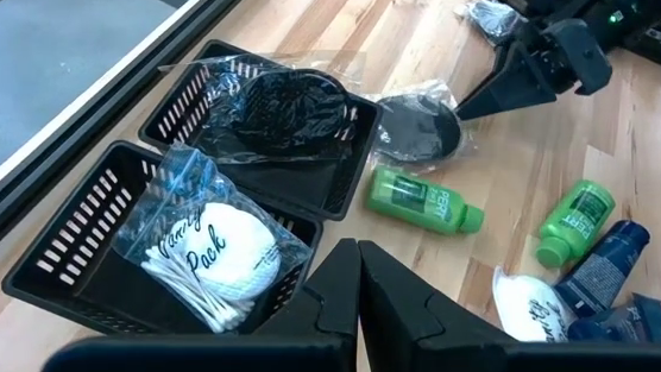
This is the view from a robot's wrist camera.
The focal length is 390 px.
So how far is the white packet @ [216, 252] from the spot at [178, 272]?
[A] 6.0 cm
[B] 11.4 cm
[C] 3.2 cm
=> C
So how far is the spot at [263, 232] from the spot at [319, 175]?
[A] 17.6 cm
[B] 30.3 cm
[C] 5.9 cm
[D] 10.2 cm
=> D
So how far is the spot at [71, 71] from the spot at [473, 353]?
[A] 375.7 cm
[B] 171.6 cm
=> B
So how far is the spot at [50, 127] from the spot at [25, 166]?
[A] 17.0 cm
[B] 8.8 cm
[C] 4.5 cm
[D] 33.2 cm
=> C
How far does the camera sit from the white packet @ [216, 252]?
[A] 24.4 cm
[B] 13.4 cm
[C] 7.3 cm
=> A
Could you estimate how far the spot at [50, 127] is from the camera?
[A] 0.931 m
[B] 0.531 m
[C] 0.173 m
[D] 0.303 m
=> D
